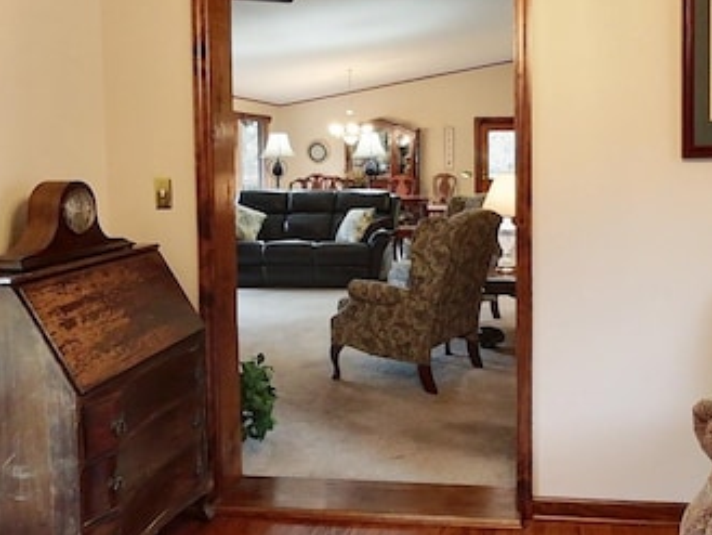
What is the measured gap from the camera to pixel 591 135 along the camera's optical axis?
7.64 ft

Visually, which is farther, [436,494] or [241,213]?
[241,213]

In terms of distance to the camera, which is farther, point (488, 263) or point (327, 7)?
point (327, 7)

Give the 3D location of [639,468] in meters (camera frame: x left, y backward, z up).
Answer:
(-0.96, -2.46, -0.68)

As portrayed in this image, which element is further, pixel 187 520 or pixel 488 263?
pixel 488 263

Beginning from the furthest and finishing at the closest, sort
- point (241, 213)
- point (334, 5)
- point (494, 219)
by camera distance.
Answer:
1. point (241, 213)
2. point (334, 5)
3. point (494, 219)

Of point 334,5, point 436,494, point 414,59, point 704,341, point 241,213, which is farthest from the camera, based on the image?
point 414,59

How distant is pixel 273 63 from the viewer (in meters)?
8.74

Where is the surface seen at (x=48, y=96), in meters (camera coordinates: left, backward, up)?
(0.96, -2.47, 0.55)

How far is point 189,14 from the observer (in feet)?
8.53

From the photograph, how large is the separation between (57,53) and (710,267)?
7.34 feet

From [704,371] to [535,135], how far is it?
97cm

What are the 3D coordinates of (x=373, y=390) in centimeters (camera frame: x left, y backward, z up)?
(-11, -408, -65)

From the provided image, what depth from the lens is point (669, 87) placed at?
2243 millimetres

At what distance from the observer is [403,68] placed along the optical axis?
33.6 feet

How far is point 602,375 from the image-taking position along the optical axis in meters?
2.44

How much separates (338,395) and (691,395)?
6.75ft

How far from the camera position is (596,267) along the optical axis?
2392mm

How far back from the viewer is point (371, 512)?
2669mm

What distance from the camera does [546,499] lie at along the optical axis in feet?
8.32

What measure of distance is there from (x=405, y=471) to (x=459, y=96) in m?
9.05

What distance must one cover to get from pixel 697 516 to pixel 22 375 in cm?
168

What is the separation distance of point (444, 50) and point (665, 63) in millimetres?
7274
